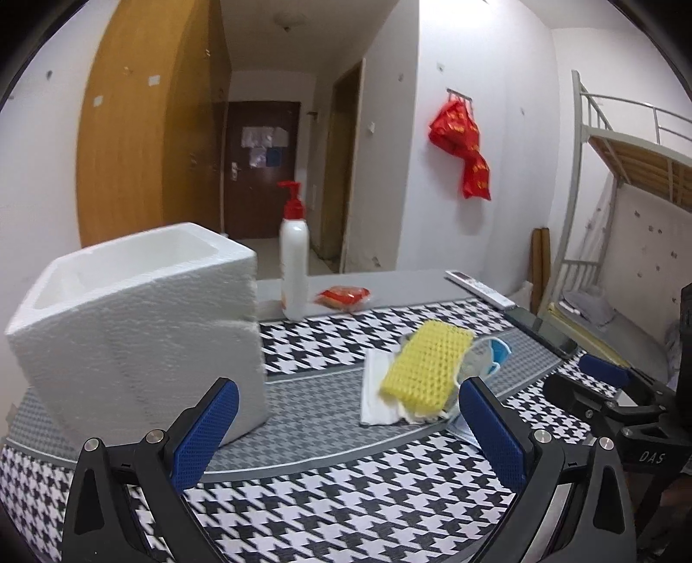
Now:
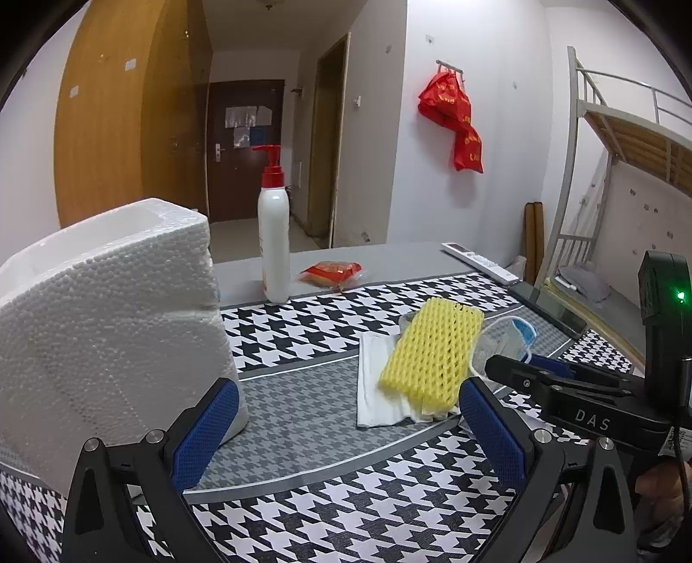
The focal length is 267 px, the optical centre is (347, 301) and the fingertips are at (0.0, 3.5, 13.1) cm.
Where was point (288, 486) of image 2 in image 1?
[299, 469]
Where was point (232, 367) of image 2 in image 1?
[262, 371]
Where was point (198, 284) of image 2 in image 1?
[245, 301]
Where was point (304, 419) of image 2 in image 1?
[316, 416]
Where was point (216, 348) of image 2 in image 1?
[252, 351]
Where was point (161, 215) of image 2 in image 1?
[213, 244]
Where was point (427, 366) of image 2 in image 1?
[421, 377]
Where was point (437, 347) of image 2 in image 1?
[429, 362]
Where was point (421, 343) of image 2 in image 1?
[416, 358]
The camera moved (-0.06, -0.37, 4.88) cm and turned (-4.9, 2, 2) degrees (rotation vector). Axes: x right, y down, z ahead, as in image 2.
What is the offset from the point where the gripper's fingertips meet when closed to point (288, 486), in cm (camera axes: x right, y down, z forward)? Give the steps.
In image 1: (299, 469)
Lens distortion: too large to triangulate
Depth ≈ 14.9 cm
Right of the camera ≈ -4.1 cm
Down from the camera ≈ 12.8 cm
Offset = (right, down, depth) - fingertips = (-4.1, 12.8, 14.9) - (0.0, 3.5, 13.1) = (-4.1, 9.3, 1.8) cm
If I closed now, would that point be between the fingertips? no
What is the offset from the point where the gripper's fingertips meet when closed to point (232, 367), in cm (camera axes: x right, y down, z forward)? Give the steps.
In image 1: (262, 371)
Lens distortion: too large to triangulate
Depth ≈ 15.5 cm
Right of the camera ≈ -7.4 cm
Down from the camera ≈ 4.2 cm
Offset = (right, down, depth) - fingertips = (-7.4, 4.2, 15.5) - (0.0, 3.5, 13.1) = (-7.4, 0.7, 2.4) cm
If I closed now, would that point be between the fingertips? no
